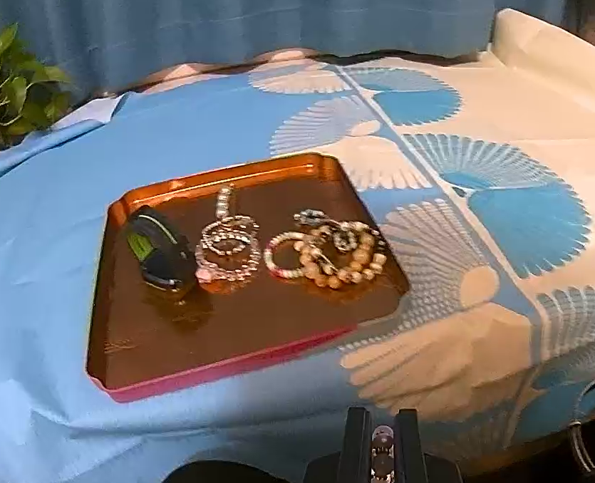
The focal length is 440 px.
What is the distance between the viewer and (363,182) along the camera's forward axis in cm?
44.2

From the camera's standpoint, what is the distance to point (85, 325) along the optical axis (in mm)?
332

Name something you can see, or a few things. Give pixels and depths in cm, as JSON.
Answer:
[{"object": "orange tray", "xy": [152, 353], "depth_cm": 30.8}]

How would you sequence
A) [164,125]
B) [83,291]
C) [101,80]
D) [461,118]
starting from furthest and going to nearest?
1. [101,80]
2. [164,125]
3. [461,118]
4. [83,291]

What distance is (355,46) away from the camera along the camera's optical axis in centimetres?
72.8

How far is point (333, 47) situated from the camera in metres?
0.732

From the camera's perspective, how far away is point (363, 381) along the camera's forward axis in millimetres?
282

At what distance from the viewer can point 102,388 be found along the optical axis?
0.268m

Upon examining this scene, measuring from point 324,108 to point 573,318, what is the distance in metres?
0.435

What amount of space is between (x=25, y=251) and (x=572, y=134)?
717 millimetres

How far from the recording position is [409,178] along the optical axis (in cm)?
44.5

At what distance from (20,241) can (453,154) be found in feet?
1.677

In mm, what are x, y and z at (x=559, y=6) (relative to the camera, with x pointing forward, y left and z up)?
(664, -476, 493)

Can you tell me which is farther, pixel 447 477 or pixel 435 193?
pixel 435 193

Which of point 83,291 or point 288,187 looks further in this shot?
point 288,187

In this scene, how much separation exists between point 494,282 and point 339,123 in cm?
31.9

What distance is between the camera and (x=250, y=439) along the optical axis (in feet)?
0.976

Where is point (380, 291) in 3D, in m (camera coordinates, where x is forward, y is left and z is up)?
(0.325, -0.063, -0.038)
